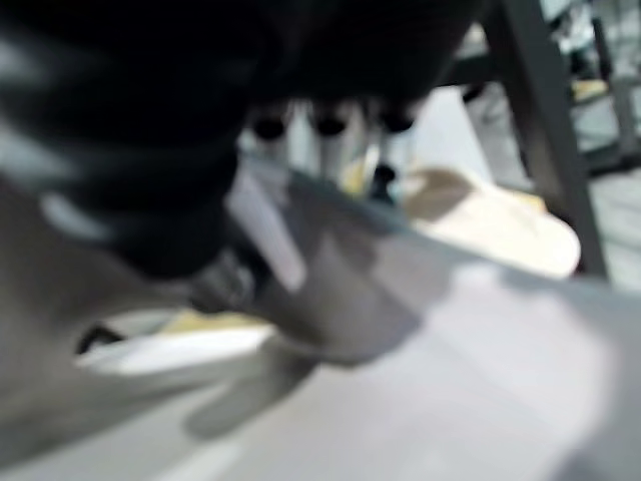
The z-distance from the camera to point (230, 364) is 12 centimetres.
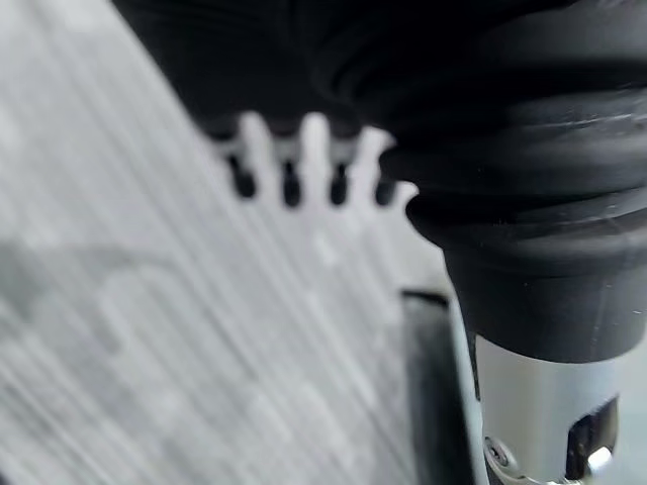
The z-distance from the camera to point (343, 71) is 8 centimetres.
